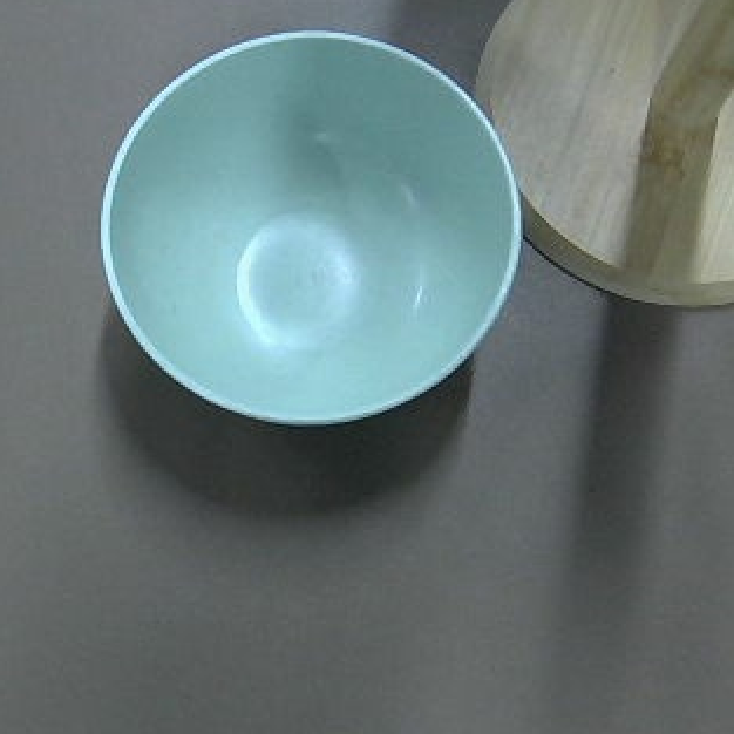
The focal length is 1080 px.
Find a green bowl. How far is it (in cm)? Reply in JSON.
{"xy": [310, 223], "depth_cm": 39.4}
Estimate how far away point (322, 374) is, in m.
0.376
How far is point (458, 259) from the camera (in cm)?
36.5
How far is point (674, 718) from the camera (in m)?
0.360
